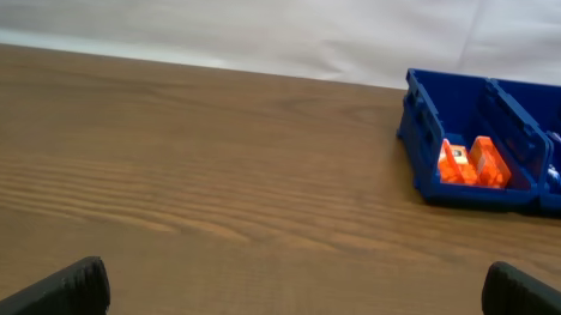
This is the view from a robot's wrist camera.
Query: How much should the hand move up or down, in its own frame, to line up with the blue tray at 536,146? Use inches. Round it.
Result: Move 3 inches down.
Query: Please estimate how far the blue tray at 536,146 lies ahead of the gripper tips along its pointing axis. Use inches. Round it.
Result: 10 inches along the approach axis.
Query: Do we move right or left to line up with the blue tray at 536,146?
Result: Going by the photo, right.
